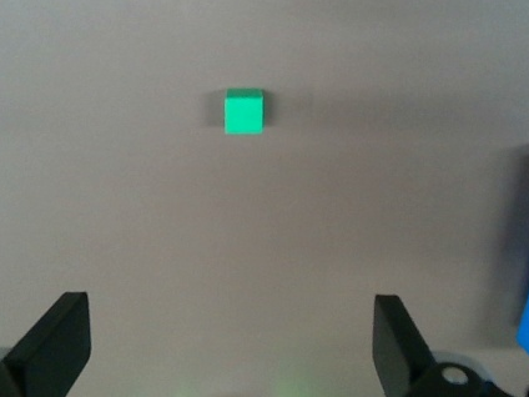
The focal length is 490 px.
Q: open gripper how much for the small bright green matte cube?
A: 35 millimeters
